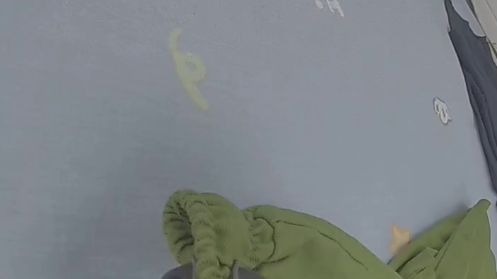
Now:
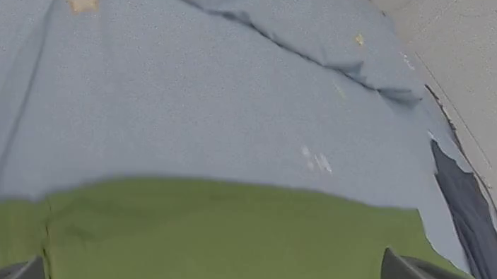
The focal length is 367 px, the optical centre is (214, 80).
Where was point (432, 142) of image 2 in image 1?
[445, 0]
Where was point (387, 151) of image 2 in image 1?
[400, 0]
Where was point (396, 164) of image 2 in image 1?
[409, 14]
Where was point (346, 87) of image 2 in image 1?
out of view
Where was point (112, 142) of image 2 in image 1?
out of view
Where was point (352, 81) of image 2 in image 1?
out of view
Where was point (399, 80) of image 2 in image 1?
out of view
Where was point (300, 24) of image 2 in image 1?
out of view
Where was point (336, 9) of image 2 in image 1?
out of view
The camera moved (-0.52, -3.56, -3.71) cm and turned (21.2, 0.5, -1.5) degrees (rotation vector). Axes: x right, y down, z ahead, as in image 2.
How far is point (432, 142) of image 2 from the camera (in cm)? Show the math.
Match in image 1: (445, 0)
Lens distortion: too large to triangulate
Depth by eye ≈ 74.1 cm
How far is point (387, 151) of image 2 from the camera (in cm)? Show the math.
Match in image 1: (400, 0)
Lens distortion: too large to triangulate
Depth by eye ≈ 54.9 cm
